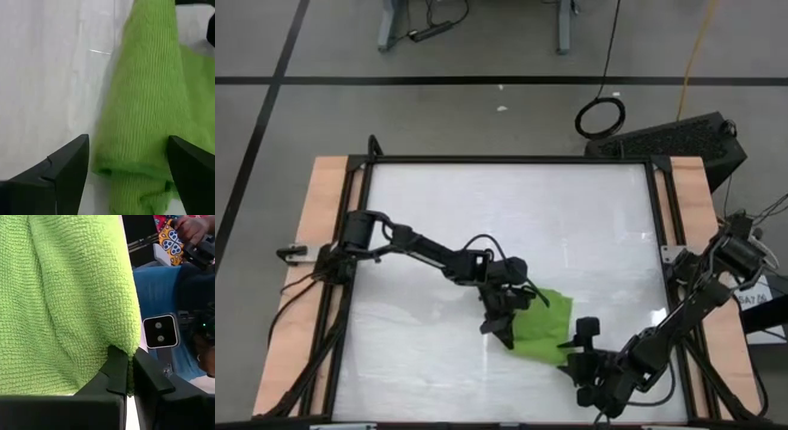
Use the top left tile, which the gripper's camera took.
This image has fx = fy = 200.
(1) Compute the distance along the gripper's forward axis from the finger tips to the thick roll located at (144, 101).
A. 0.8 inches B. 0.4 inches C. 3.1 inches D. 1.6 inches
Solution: A
